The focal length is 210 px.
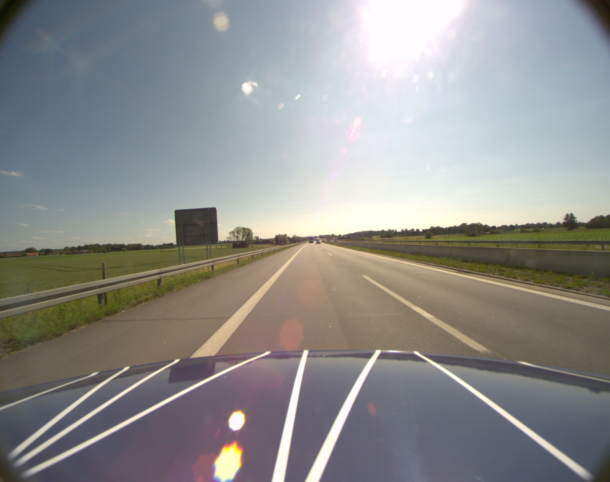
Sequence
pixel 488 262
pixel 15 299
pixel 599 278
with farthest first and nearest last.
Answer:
1. pixel 15 299
2. pixel 488 262
3. pixel 599 278

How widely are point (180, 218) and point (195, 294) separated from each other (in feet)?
29.0

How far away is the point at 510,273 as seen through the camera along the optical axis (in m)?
8.22

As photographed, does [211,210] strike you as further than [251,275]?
Yes

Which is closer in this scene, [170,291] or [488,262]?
[170,291]

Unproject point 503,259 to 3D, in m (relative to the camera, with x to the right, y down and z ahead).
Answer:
(8.38, 0.68, 9.11)

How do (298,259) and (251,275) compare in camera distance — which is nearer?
(251,275)

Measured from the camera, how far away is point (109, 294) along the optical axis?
516cm

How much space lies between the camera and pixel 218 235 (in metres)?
13.9

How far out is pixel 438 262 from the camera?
1261 cm

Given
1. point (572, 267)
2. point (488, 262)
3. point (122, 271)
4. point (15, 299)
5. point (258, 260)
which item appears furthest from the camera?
point (122, 271)

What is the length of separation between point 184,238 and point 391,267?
511 inches

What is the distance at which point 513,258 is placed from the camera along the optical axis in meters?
8.68

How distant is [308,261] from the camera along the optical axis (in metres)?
17.0

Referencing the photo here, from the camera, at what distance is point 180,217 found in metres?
13.9

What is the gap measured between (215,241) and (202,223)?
1444 millimetres

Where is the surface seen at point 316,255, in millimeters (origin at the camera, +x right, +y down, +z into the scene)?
(1056, 1265, 22841)

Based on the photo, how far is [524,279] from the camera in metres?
7.29

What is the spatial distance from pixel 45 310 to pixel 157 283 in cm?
280

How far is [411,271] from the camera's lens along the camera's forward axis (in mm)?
10385

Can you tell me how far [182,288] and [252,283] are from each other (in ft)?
8.20

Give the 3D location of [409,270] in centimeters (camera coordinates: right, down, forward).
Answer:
(522, 135, 1080)

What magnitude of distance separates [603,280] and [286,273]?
10.5 metres
